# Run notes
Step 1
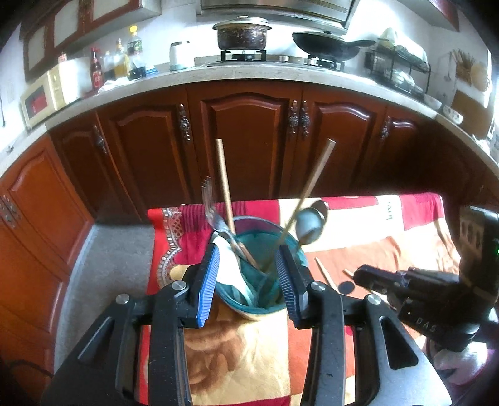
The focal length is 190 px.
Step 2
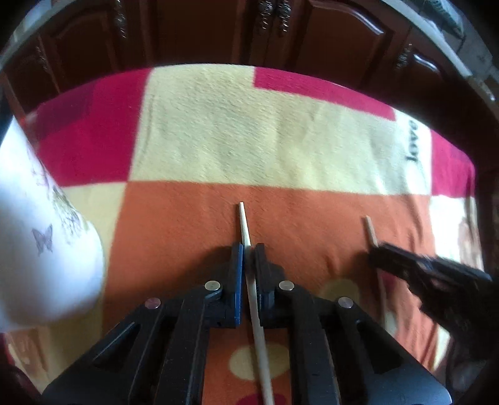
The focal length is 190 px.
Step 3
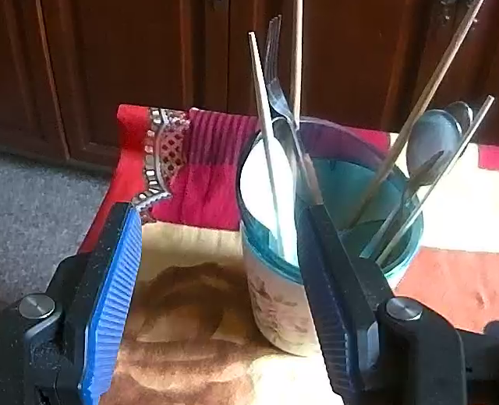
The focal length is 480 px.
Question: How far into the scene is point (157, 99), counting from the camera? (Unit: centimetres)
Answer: 96.5 cm, roughly.

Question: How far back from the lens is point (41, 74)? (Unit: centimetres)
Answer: I'd estimate 97.2 cm.

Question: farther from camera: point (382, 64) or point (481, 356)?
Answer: Point (382, 64), by depth.

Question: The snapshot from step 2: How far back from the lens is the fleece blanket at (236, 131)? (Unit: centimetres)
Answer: Somewhere near 14.7 cm.

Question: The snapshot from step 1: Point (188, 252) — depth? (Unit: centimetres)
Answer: Around 36.9 cm.

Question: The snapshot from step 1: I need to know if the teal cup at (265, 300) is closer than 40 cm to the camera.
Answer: Yes.

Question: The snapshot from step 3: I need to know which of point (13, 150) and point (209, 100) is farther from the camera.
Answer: It would be point (13, 150).

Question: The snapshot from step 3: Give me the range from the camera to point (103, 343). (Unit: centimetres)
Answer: It's about 8.6 cm away.

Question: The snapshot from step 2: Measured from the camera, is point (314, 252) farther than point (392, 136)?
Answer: No.

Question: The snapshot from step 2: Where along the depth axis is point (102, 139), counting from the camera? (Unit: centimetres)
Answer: About 13.2 cm.

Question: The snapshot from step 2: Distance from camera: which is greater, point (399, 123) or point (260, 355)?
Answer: Point (399, 123) lies farther out.

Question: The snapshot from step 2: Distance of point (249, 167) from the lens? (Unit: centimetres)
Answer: Approximately 15.0 cm.

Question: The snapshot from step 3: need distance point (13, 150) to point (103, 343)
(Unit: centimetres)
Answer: My estimate is 125.2 cm.

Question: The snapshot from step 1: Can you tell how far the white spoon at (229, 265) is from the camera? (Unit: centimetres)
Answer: It's 21.8 cm away.

